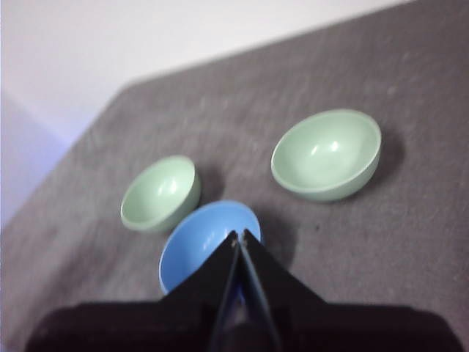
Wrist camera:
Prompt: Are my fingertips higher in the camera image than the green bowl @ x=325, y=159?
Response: No

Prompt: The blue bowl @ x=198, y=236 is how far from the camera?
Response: 44.5 cm

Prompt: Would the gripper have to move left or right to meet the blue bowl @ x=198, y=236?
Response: Left

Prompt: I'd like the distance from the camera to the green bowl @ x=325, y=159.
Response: 46.3 cm

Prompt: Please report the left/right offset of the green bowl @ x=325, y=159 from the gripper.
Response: Right: 12.0 cm

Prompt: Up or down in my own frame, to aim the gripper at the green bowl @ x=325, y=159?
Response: Down

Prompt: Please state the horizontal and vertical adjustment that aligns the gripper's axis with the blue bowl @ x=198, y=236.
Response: Left: 5.6 cm, then down: 16.6 cm

